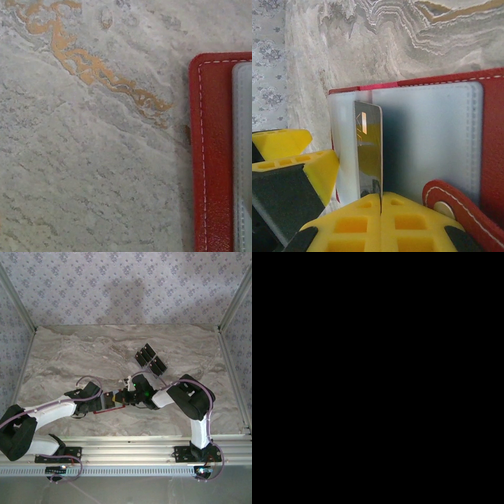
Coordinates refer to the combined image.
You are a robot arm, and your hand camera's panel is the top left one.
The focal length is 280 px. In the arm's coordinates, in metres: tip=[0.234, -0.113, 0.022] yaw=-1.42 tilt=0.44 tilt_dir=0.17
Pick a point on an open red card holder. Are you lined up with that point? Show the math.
Open red card holder: at (215, 155)
Where the gripper would land: (129, 207)
Gap right in the image ≈ 0.030 m
Gap up in the image ≈ 0.020 m
Image right, in the arm's axes = (cos(yaw), sin(yaw)) = (cos(-1.42), sin(-1.42)) = (0.150, -0.989)
Image up, in the arm's axes = (-sin(yaw), cos(yaw)) = (0.989, 0.150)
Move = gap right * image right + gap up * image up = 0.030 * (0.150, -0.989) + 0.020 * (0.989, 0.150) = (0.024, -0.027) m
Goal = tip + move = (0.234, -0.113) + (0.024, -0.027) = (0.258, -0.140) m
Length of the move = sqrt(0.024^2 + (-0.027)^2) = 0.036 m
Lined up (within 0.02 m)? 0.036 >= 0.02, so no
